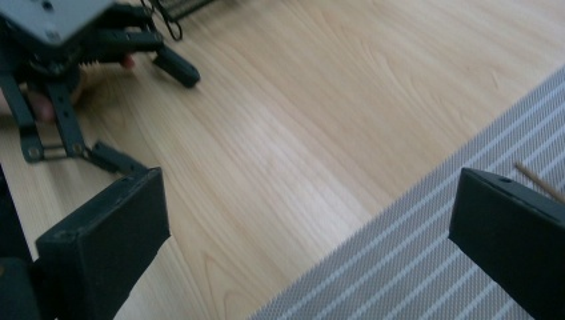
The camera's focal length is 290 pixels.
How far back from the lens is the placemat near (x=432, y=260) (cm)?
19.2 cm

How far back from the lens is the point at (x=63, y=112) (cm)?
19.4 cm

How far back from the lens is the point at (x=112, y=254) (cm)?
6.3 cm

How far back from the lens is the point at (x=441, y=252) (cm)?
19.4 cm

